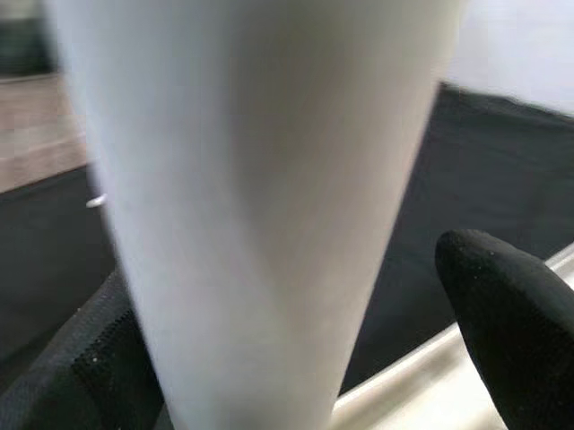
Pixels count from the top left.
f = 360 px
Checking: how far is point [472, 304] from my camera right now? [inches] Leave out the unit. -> 3.1
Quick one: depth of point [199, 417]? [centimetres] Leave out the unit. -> 6.7
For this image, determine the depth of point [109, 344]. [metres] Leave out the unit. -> 0.061
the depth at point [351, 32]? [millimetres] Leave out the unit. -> 45
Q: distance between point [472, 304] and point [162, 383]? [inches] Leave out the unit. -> 2.6
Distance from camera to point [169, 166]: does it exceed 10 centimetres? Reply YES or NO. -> NO
